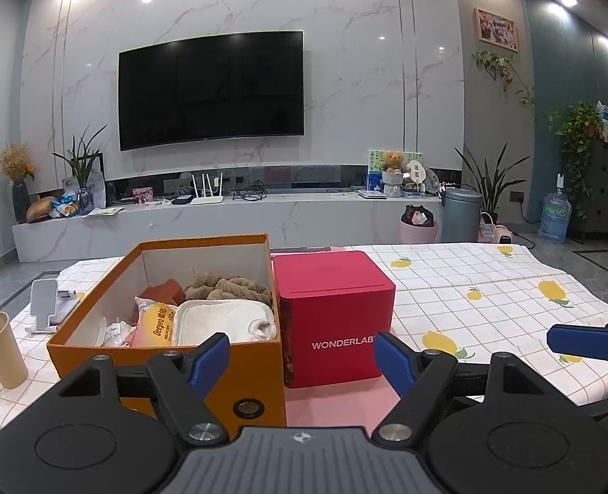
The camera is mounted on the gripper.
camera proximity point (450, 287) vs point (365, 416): Point (365, 416).
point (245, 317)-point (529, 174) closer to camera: Point (245, 317).
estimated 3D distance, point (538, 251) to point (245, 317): 2.32m.
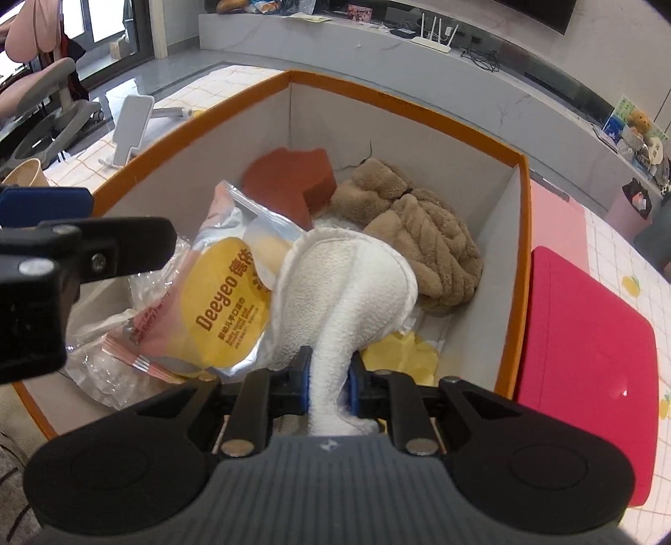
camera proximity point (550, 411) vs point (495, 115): Point (550, 411).
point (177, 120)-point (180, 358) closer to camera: Point (180, 358).
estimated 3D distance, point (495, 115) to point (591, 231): 1.21m.
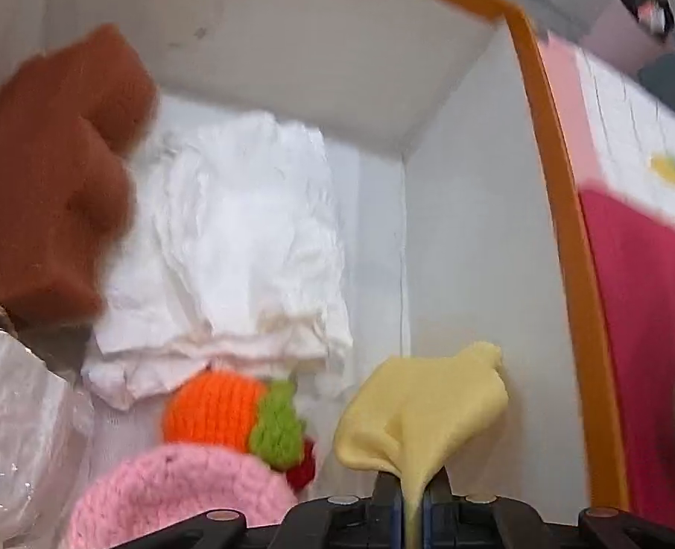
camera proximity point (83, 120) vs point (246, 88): Point (83, 120).
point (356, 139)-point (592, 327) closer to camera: Point (592, 327).
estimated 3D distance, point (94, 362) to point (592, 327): 0.15m.
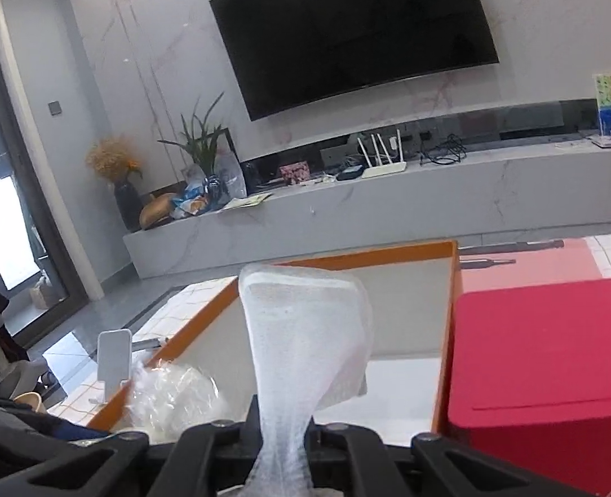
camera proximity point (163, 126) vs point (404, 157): Point (404, 157).
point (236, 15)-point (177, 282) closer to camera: Point (236, 15).
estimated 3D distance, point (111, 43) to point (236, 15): 0.94m.
